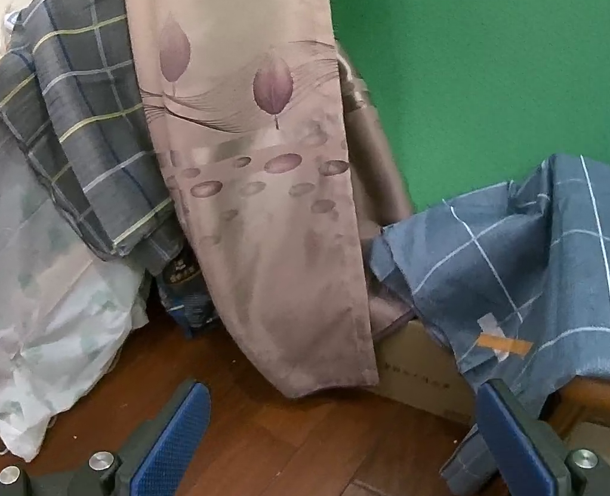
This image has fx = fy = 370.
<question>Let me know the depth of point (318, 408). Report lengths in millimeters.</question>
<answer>Close to 670 mm.</answer>
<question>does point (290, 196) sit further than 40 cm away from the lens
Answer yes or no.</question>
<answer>Yes.</answer>
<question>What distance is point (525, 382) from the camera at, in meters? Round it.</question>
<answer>0.20 m, roughly.</answer>
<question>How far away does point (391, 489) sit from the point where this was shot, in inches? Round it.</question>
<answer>The camera is 20 in from point (391, 489).</answer>
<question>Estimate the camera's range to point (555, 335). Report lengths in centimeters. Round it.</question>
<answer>Roughly 19 cm from the viewpoint.</answer>
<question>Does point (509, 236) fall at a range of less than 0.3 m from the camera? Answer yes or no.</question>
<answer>No.</answer>
